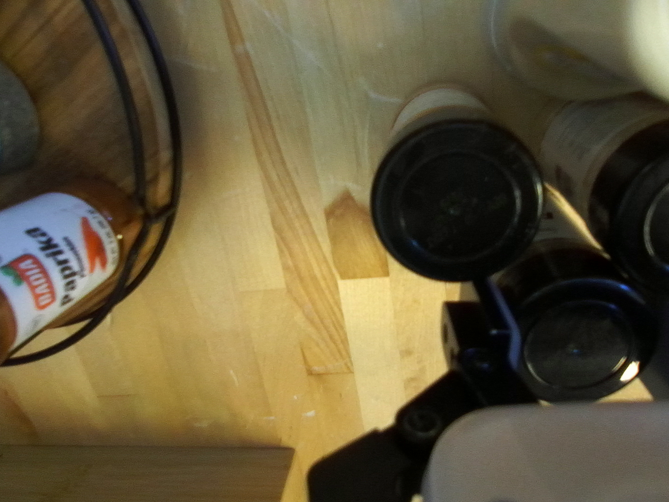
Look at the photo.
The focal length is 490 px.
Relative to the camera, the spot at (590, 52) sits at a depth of 95 mm.
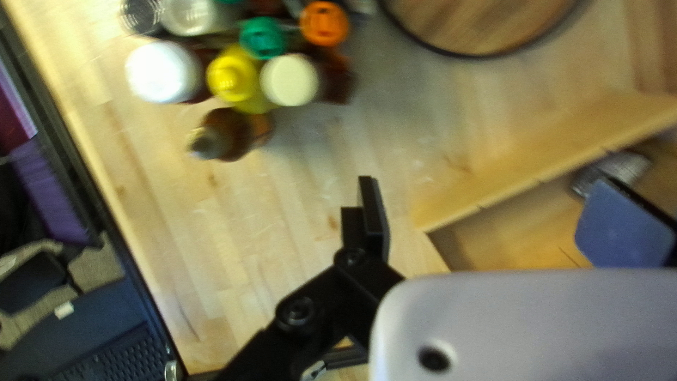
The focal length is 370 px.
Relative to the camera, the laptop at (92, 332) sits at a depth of 850 mm.
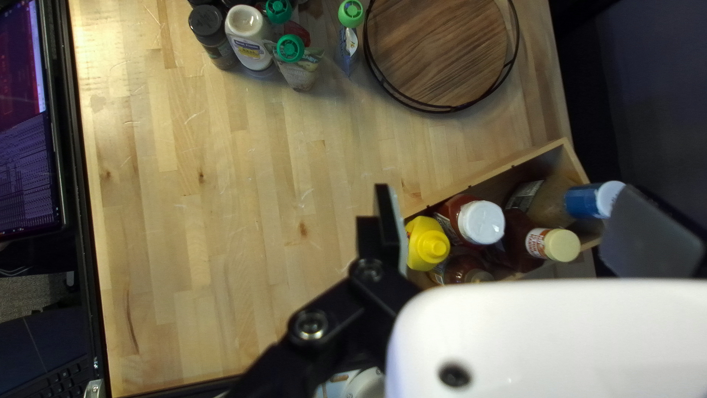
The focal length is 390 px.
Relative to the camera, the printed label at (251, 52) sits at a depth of 515 mm.
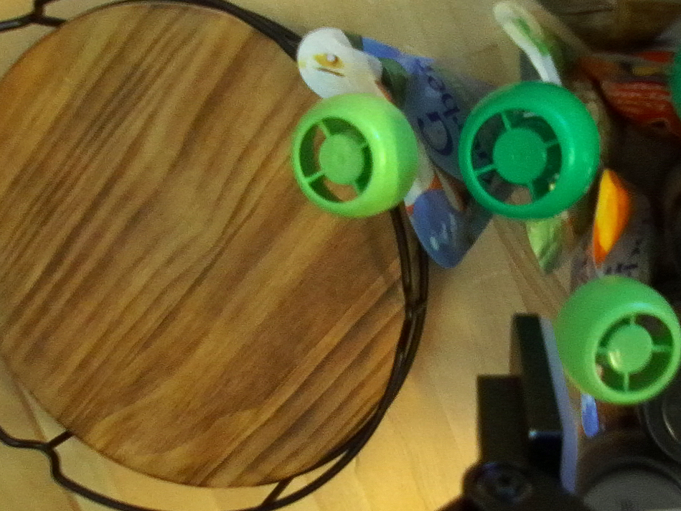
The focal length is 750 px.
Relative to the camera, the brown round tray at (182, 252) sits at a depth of 359 mm.
